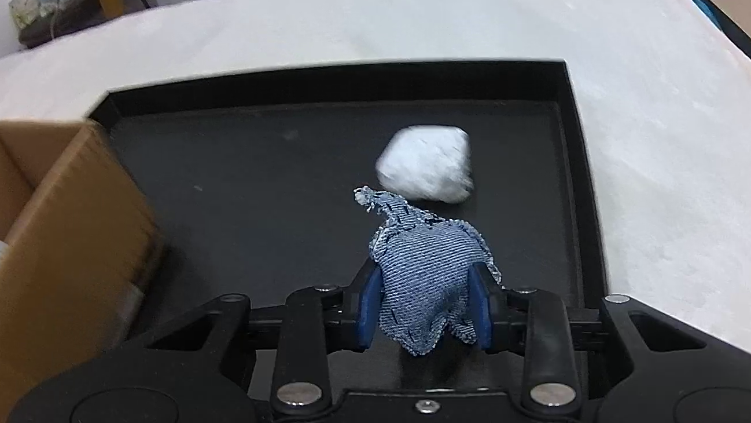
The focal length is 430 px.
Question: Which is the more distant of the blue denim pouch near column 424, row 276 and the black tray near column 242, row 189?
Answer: the black tray

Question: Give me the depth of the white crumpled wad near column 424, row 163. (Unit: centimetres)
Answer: approximately 22.0 centimetres

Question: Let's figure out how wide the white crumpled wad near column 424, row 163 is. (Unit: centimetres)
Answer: approximately 5.0 centimetres

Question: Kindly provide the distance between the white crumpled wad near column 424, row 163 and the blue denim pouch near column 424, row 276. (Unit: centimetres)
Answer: approximately 10.4 centimetres

